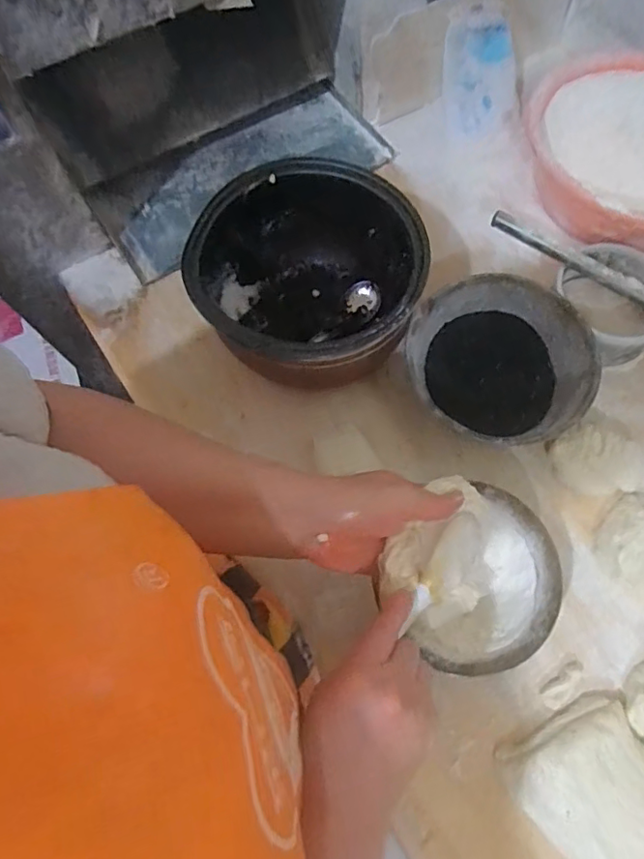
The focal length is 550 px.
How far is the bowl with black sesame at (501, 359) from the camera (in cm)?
59.5
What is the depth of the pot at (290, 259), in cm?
57.2
